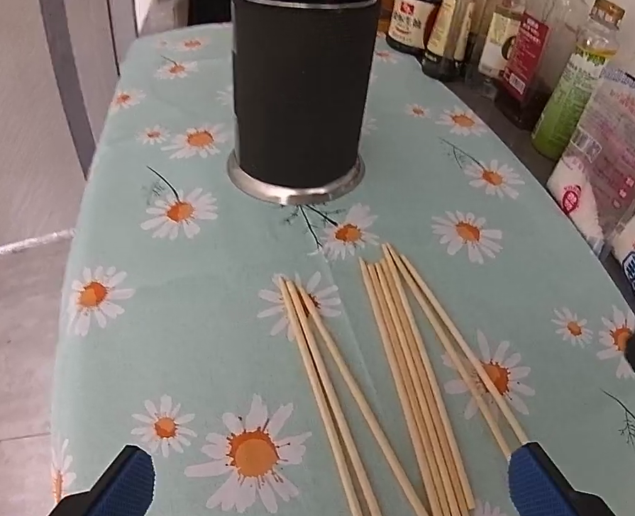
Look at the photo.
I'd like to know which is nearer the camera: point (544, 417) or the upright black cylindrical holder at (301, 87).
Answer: point (544, 417)
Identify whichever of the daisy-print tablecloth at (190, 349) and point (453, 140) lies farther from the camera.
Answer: point (453, 140)
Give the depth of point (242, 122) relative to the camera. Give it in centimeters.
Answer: 32.9cm
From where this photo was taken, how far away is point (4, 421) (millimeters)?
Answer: 1014mm
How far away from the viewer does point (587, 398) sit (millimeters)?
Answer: 248mm
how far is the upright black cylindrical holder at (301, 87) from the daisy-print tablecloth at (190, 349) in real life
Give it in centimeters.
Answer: 18.8cm
